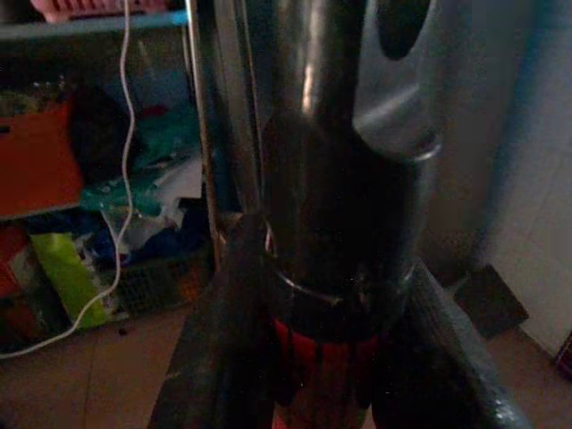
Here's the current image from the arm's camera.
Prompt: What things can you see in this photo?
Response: There is a dark upright handle-like object with a red part below it, shelves holding an orange container and assorted bags, a pale cable, and a tiled floor.

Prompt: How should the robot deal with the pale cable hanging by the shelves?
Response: It should move around the cable gently and avoid snagging or pulling it.

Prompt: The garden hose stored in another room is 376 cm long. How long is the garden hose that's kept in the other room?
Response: 376 cm

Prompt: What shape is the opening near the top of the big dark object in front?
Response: It looks like a rounded, elongated oval.

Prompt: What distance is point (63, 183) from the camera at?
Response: 31.6 inches

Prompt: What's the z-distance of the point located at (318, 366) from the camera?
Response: 2.4 inches

